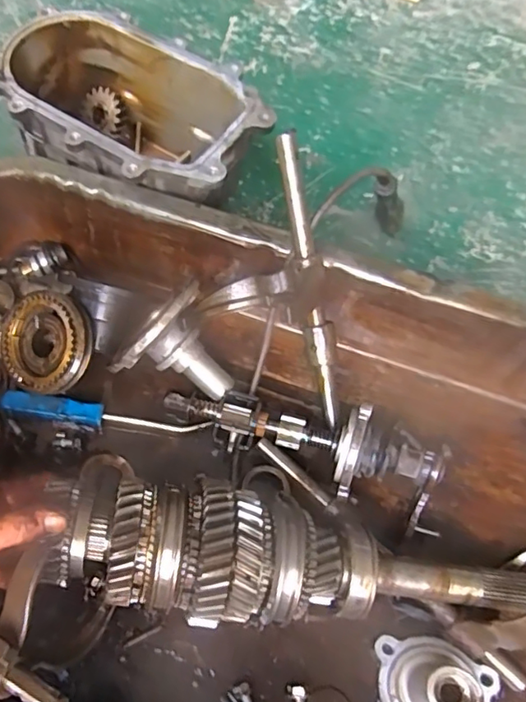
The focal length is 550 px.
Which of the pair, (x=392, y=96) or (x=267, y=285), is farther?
(x=392, y=96)

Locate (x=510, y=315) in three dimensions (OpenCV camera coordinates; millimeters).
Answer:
(182, -22, 494)

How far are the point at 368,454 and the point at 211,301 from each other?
18.2 centimetres

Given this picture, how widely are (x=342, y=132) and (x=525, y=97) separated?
0.24m

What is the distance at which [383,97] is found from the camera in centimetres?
76.6

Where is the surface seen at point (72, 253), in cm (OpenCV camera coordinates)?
(-20.7, -9.8, 56.2)

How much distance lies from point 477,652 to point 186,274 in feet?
1.29

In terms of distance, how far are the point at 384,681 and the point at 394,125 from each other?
605mm

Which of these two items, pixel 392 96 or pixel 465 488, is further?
pixel 392 96

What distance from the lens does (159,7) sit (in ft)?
2.58

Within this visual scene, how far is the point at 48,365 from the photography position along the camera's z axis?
0.47 metres

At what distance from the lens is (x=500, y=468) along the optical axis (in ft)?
1.75

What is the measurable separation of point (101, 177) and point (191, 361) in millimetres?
185

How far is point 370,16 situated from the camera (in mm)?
831

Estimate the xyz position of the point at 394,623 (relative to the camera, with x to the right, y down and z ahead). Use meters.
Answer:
(0.095, 0.218, 0.449)

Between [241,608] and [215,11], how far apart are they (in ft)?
2.50

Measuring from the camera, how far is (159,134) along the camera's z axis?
24.94 inches

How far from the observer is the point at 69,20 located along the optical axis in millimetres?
562

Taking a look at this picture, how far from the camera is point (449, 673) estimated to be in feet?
1.27

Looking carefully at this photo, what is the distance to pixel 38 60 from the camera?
552mm
